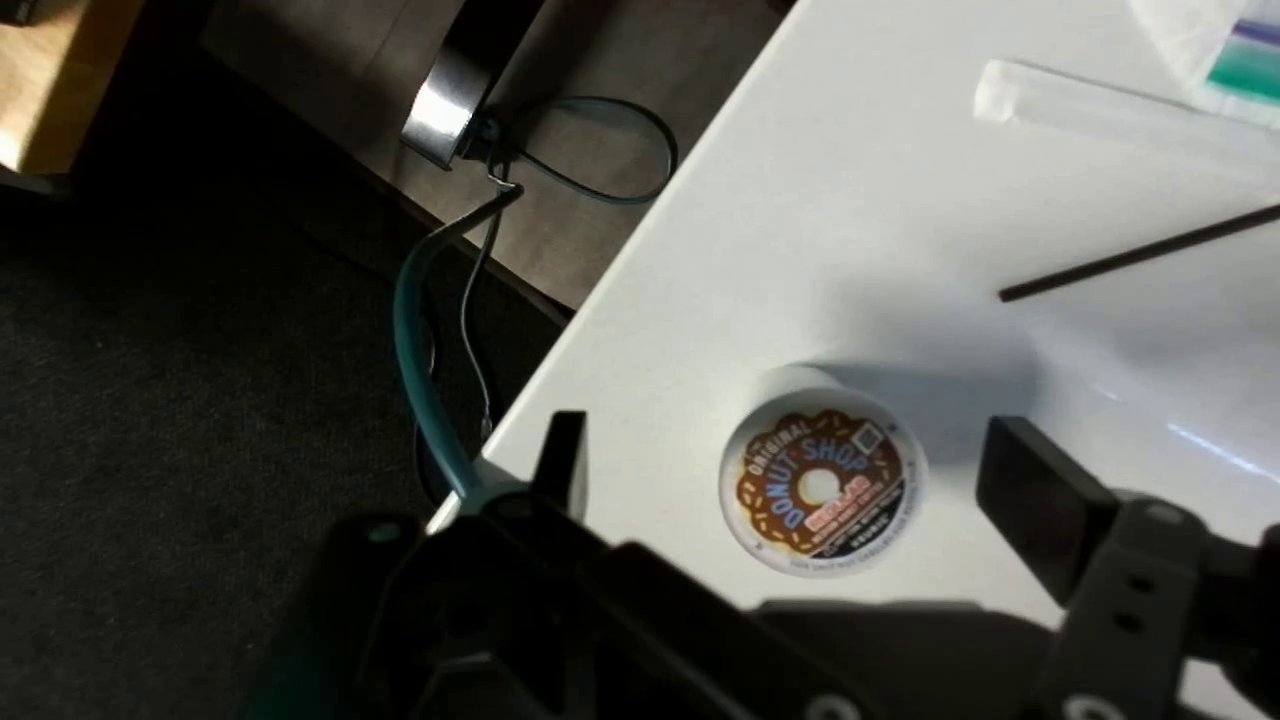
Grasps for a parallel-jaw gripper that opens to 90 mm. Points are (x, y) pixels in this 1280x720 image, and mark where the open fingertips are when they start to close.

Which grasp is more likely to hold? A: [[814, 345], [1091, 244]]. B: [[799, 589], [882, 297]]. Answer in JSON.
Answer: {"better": "B", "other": "finger_hits_object"}

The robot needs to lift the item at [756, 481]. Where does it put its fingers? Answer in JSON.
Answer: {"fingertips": [[684, 486], [934, 397]]}

